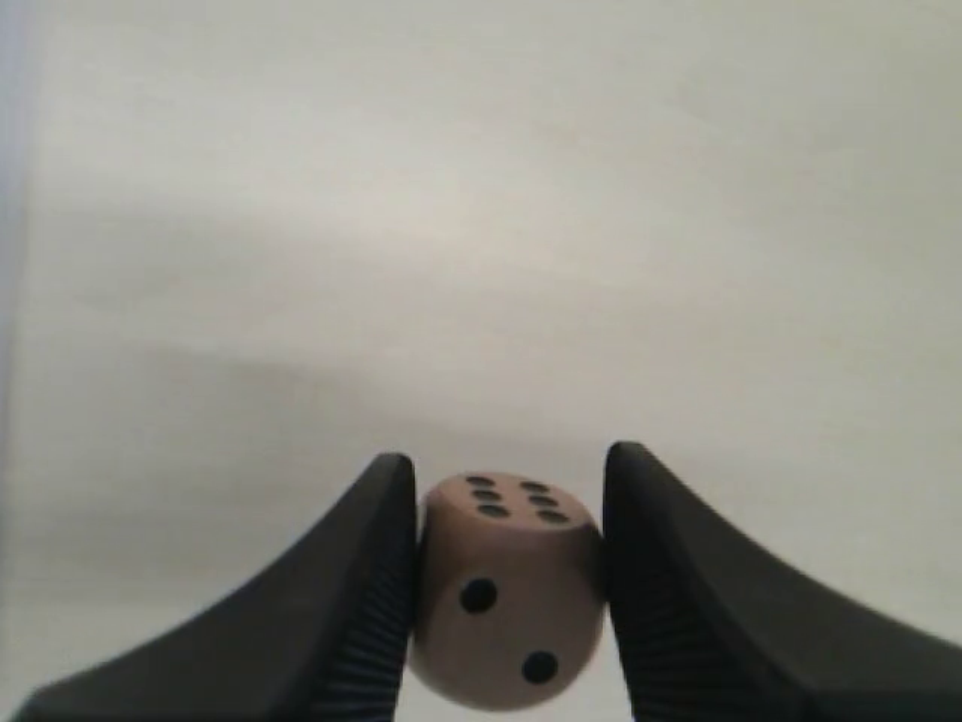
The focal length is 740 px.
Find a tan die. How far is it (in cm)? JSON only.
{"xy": [508, 587], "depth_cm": 10.3}
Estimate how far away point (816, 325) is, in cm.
26.7
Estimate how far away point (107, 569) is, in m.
0.192
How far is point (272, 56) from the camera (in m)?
0.193
